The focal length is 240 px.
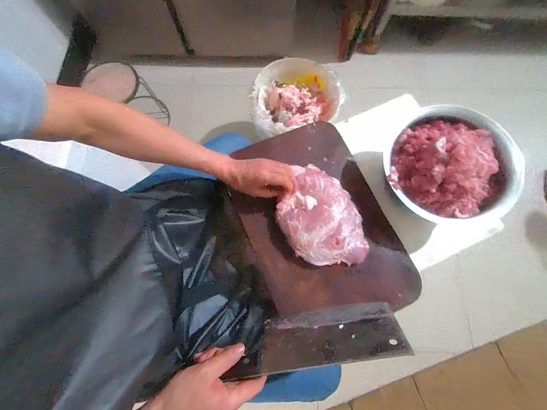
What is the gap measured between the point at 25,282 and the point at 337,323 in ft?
1.235

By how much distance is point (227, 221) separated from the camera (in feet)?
1.872

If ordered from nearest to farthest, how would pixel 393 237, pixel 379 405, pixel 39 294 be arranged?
pixel 39 294, pixel 393 237, pixel 379 405

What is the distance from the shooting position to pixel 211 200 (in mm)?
568

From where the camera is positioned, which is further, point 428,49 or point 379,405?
point 428,49

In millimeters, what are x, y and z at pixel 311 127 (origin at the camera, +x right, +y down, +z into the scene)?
(100, -205, 633)

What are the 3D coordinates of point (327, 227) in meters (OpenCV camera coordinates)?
(0.112, 0.047, 0.501)

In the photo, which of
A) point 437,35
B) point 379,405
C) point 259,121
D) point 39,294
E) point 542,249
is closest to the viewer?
point 39,294

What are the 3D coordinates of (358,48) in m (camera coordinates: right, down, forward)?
(0.450, -0.832, 1.275)

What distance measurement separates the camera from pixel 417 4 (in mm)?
1086

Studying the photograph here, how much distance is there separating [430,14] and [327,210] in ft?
4.062

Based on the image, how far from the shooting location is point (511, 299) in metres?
1.051

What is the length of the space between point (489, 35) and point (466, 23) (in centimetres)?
16.1

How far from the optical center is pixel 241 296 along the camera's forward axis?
506mm

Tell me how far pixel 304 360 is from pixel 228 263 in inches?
10.39

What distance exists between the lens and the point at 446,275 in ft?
4.063

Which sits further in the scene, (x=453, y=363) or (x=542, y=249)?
(x=542, y=249)

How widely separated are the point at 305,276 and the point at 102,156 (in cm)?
71.6

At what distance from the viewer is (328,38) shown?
3.979 ft

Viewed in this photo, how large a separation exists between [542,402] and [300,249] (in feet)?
3.676

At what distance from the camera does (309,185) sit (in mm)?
541

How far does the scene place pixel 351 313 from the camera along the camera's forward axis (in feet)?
1.278

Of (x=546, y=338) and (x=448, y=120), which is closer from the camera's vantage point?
(x=448, y=120)
